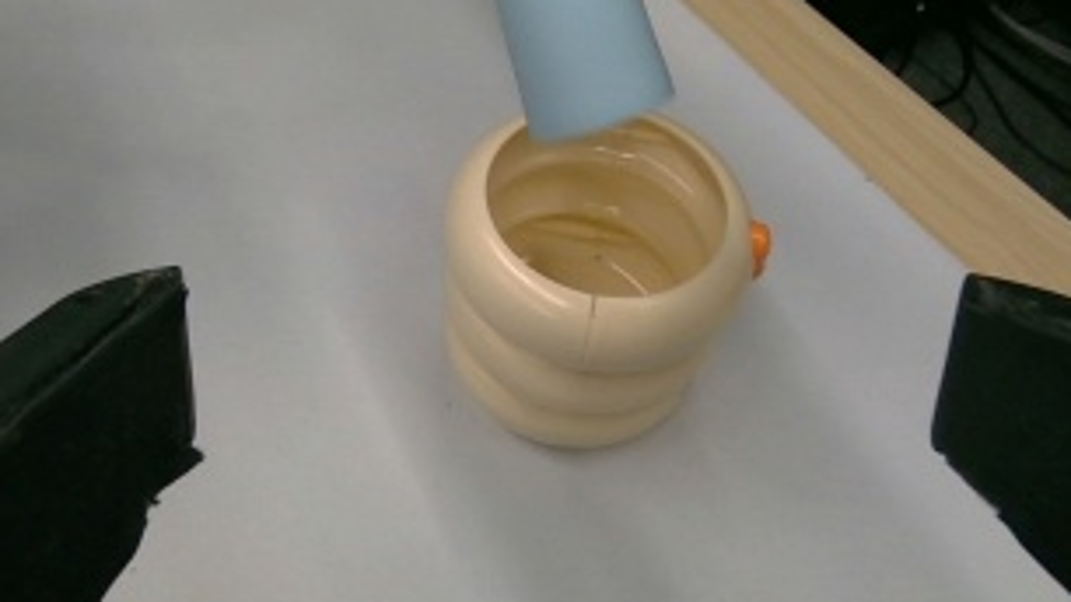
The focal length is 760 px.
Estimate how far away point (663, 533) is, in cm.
27.9
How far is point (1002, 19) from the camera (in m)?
1.50
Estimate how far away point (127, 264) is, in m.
0.34
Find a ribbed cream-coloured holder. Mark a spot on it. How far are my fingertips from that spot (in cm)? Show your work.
Where the fingertips would meet: at (545, 278), depth: about 11.2 cm
Ribbed cream-coloured holder: at (603, 250), depth: about 29.8 cm
Forward = object depth - fingertip depth = 29.8 - 11.2 = 18.6 cm
Right of the fingertips: about 3.7 cm
Down from the fingertips: about 0.0 cm
Total distance = sqrt(forward^2 + right^2 + down^2) = sqrt(18.6^2 + 3.7^2 + 0.0^2) = 19.0 cm
